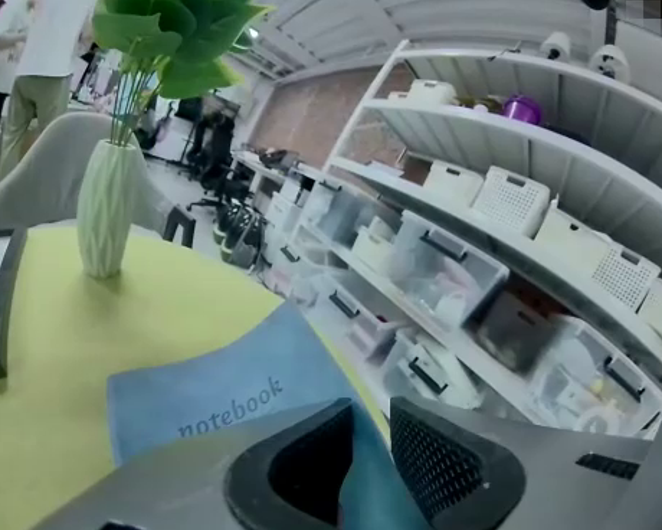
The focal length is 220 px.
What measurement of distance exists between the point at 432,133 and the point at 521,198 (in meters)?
0.73

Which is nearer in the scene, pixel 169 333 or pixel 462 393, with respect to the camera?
pixel 169 333

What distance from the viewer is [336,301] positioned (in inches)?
38.71

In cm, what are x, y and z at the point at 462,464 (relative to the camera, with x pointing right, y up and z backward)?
(3.9, -6.2, -4.3)

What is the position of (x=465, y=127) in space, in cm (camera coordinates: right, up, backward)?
(60.1, 67.3, -83.6)

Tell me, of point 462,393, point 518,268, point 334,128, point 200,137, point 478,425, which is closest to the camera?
point 478,425

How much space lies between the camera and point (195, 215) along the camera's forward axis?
2291mm

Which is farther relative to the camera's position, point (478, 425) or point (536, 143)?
point (536, 143)

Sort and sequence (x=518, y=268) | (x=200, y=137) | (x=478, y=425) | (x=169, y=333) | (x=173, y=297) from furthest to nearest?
(x=200, y=137) → (x=518, y=268) → (x=173, y=297) → (x=169, y=333) → (x=478, y=425)

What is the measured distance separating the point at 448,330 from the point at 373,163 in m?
1.28

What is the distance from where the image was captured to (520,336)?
1.961ft

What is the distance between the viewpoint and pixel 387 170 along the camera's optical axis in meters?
1.41

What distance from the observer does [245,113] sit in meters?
4.31

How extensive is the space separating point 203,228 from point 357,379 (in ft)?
7.61

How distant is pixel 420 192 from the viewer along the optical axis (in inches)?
34.48

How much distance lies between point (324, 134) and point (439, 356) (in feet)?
9.17

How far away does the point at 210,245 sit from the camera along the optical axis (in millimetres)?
1847

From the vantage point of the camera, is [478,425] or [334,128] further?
[334,128]

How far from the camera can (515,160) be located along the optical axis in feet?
2.60

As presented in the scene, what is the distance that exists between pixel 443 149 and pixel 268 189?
2732 mm

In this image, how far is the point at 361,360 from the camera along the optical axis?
0.99 metres

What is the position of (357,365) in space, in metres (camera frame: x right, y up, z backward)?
(0.120, -0.483, -0.976)

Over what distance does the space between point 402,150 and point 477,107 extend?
42.60 inches
